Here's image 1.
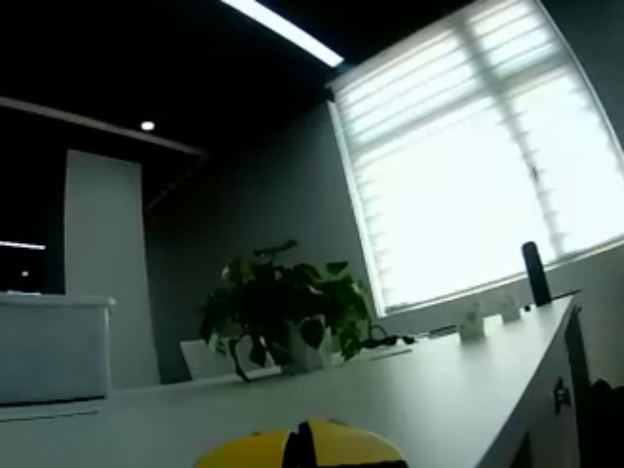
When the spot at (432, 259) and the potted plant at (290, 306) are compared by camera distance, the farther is the spot at (432, 259).
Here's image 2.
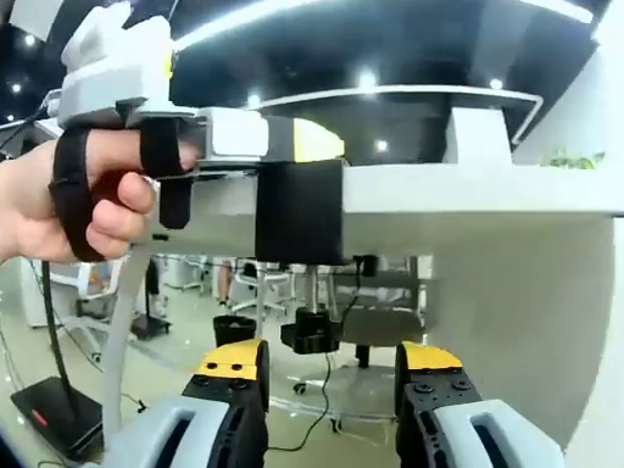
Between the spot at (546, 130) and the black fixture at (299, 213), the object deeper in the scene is the spot at (546, 130).
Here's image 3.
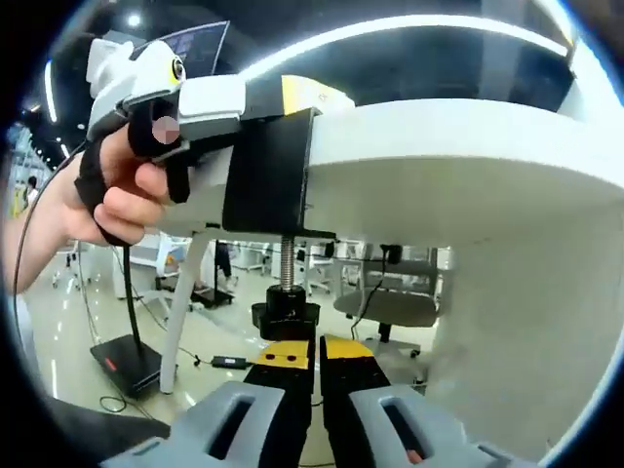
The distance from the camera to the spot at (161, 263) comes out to 1.0 m.
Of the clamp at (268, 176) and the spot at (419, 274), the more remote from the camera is the spot at (419, 274).
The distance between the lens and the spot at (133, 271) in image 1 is 3.1 m.
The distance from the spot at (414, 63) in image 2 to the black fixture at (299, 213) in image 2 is 3.2 m.
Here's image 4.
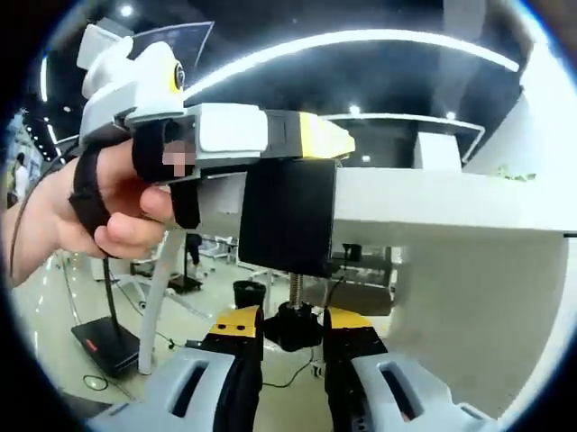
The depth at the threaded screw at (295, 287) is 0.1 m.
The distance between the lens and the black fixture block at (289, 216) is 0.1 m.
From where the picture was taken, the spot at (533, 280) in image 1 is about 1.2 m away.
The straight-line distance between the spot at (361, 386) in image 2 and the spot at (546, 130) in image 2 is 3.4 m.
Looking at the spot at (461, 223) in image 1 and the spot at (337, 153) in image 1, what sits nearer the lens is the spot at (461, 223) in image 1.
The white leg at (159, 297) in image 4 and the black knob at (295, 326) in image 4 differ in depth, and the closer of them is the black knob.
